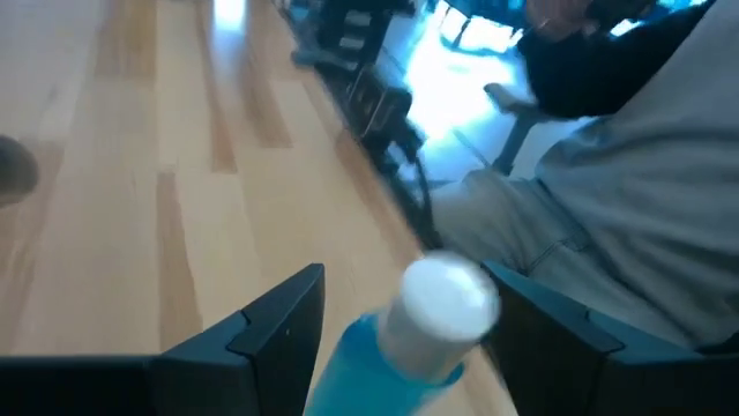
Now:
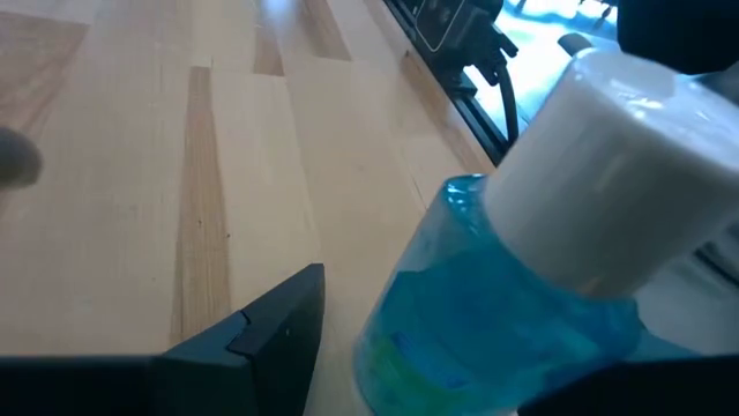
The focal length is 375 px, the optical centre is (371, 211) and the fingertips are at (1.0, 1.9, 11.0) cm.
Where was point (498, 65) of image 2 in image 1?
[412, 150]
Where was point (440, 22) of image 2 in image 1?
[365, 114]
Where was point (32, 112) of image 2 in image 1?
[27, 239]
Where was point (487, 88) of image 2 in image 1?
[407, 164]
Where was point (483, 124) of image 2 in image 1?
[403, 195]
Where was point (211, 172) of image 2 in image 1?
[183, 272]
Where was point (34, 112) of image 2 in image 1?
[28, 239]
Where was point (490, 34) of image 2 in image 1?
[403, 126]
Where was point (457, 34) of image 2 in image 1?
[379, 123]
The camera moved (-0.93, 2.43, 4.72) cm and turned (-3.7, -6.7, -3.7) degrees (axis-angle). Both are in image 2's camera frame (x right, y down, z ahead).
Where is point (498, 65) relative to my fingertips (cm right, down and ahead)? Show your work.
In image 1: (412, 150)
Lens distortion: small
Corrected for the turn = (412, 150) rotated by (3.7, 6.7, 3.7) degrees = (463, 128)
Disparity in y = 128 - 65 = 63 px
Pixels from centre = 128 - 211 = -83 px
Depth = (focal length · move down - pixels from centre · move ahead) / disparity = (375 · 2.43 - (-83) · 4.72) / 63 = (911.25 - (-391.76)) / 63 = 1303.01 / 63 = 20.7 cm
Right of the camera = (x - centre x) · depth / focal length = (498 - 371) · 20.7 / 375 = 7.0 cm
Down from the camera = (y - centre y) · depth / focal length = (65 - 211) · 20.7 / 375 = -8.1 cm
Offset = (right, down, depth) - fingertips = (7.0, -8.1, 20.7) - (1.0, 1.9, 11.0) = (6.0, -10.0, 9.7) cm
Between the fingers? no
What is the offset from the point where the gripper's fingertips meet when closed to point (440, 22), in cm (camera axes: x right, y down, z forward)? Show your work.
In image 1: (365, 114)
Lens distortion: small
Corrected for the turn = (365, 114) rotated by (3.7, 6.7, 3.7) degrees = (417, 88)
Disparity in y = 88 - 22 = 66 px
Pixels from centre = 88 - 211 = -123 px
Depth = (focal length · move down - pixels from centre · move ahead) / disparity = (375 · 2.43 - (-123) · 4.72) / 66 = (911.25 - (-580.56)) / 66 = 1491.81 / 66 = 22.6 cm
Right of the camera = (x - centre x) · depth / focal length = (440 - 371) · 22.6 / 375 = 4.2 cm
Down from the camera = (y - centre y) · depth / focal length = (22 - 211) · 22.6 / 375 = -11.4 cm
Offset = (right, down, depth) - fingertips = (4.2, -11.4, 22.6) - (1.0, 1.9, 11.0) = (3.2, -13.3, 11.6) cm
Between the fingers? no
